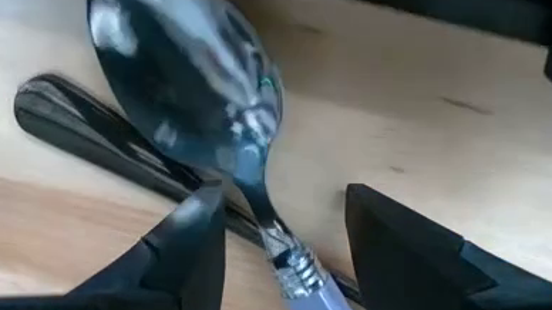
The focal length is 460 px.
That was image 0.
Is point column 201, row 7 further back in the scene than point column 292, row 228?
Nope

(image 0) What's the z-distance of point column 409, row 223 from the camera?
Looks like 8.4 cm.

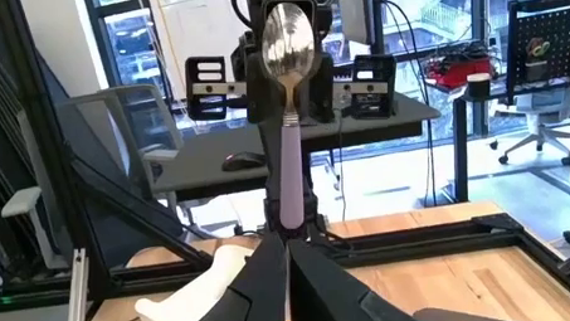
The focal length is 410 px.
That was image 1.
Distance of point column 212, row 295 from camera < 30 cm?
Nope

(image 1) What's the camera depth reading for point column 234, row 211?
263.4 cm or so.

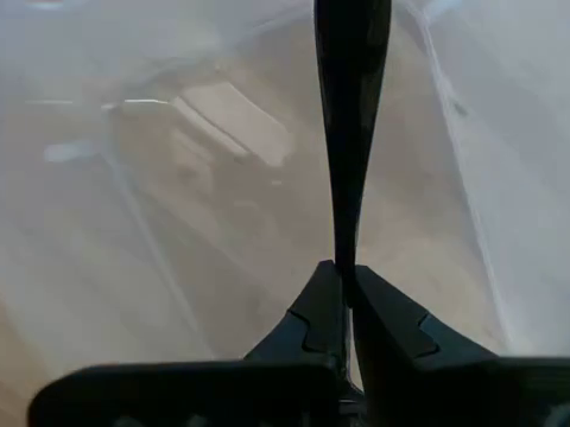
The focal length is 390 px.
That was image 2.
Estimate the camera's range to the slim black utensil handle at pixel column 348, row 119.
8.3 cm from the camera.

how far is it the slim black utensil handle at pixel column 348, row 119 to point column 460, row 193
It comes to 7.6 cm.

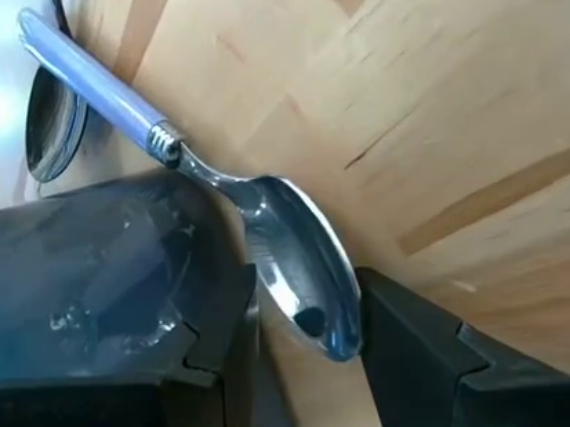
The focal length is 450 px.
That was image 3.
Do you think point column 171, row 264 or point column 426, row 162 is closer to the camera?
The nearer one is point column 426, row 162.

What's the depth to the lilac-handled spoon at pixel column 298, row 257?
It's about 10.8 cm away.

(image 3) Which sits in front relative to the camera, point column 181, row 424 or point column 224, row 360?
Going with point column 181, row 424.

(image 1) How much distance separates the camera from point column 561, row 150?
Roughly 323.1 cm.

